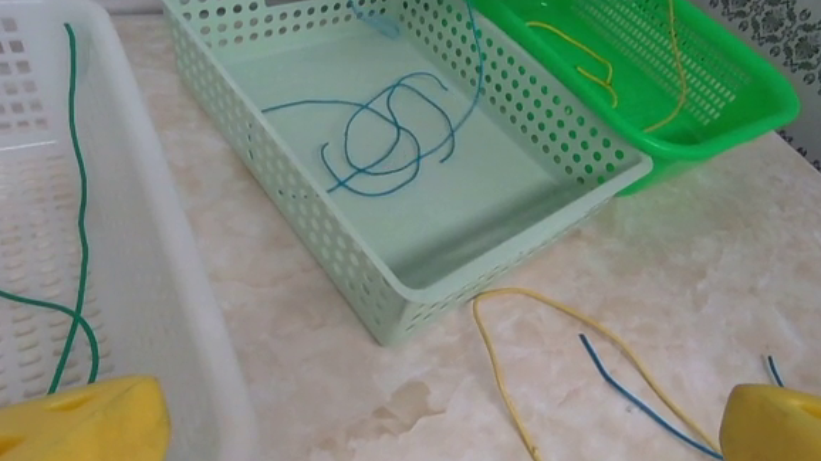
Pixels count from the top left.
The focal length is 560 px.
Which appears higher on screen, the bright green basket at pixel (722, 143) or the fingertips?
The bright green basket at pixel (722, 143) is higher in the image.
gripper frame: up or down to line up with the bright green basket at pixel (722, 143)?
You'd move down.
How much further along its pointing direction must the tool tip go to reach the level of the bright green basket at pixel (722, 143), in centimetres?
36.4 cm or so.
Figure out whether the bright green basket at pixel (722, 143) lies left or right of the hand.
Right.
